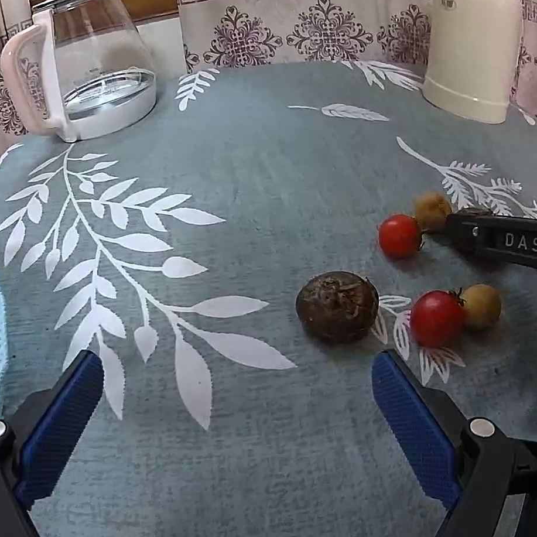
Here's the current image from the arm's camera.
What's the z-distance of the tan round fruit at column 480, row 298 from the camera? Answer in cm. Roughly 15.8 cm from the viewpoint.
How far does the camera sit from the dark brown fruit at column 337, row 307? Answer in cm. The camera is 16.8 cm from the dark brown fruit at column 337, row 307.
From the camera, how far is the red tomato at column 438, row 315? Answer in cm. 15.4 cm from the camera.
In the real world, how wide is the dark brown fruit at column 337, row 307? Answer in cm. Just about 4.2 cm.
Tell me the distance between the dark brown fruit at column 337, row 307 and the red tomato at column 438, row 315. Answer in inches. Looks like 2.0 in.
